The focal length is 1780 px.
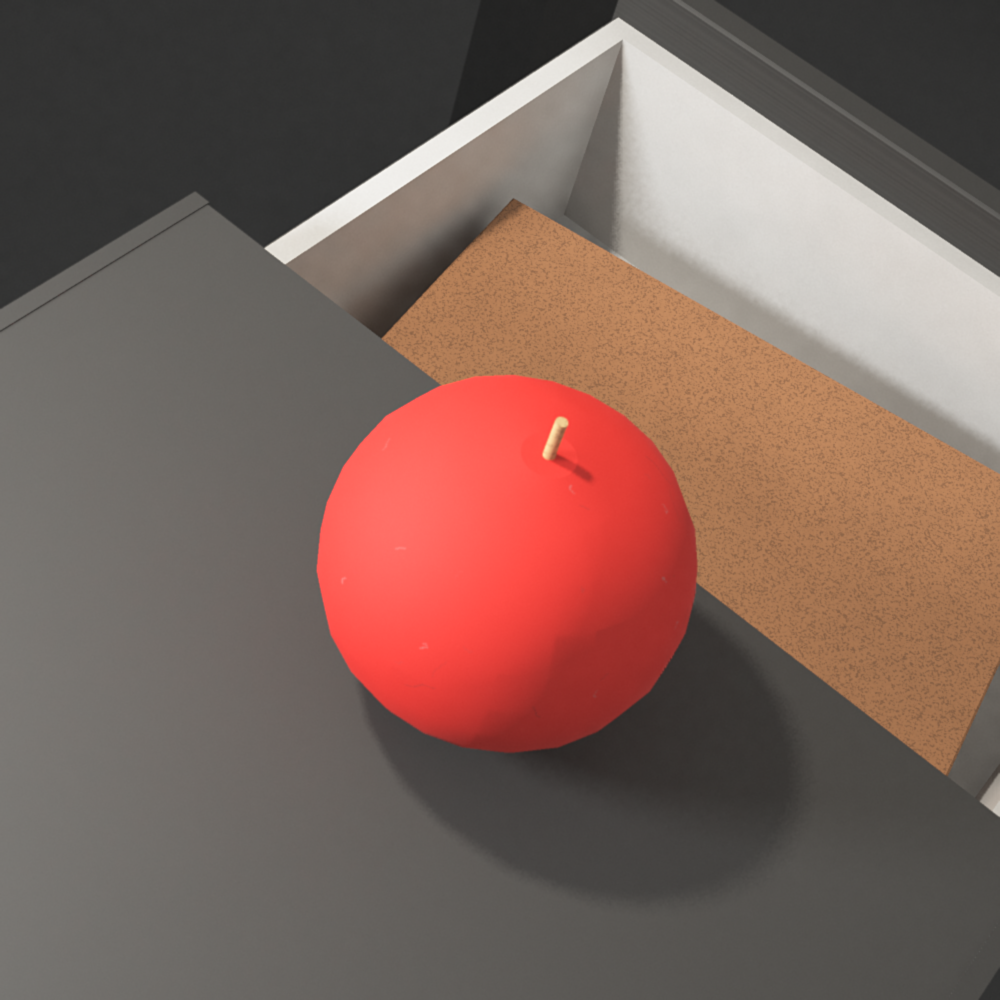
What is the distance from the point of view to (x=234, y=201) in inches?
82.92

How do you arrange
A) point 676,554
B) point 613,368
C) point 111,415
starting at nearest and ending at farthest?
1. point 676,554
2. point 111,415
3. point 613,368

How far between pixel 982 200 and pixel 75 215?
64.00 inches

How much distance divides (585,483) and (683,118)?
0.289 meters

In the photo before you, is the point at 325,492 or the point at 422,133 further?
the point at 422,133

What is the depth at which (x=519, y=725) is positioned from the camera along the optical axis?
0.352 m

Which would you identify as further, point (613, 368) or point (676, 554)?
point (613, 368)

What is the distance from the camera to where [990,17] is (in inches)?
106.17

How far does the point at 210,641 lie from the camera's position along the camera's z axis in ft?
1.284

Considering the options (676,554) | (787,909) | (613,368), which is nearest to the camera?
(676,554)

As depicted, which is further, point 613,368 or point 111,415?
point 613,368

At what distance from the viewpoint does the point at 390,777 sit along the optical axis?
1.250 feet

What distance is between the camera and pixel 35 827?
1.170 feet

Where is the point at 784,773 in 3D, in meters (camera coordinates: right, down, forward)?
(0.064, 0.062, 0.404)

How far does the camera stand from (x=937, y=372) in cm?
59.4

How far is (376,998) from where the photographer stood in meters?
0.350

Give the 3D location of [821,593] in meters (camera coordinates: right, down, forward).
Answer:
(0.094, 0.027, 0.520)

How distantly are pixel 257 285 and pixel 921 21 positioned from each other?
2.388 metres

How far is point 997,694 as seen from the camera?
0.570 meters

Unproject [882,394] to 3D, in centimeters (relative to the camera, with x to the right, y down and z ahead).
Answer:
(13.2, -3.6, 61.4)

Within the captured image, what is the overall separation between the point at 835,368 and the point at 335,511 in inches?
11.94

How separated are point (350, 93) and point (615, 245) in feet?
5.528

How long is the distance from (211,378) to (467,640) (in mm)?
129
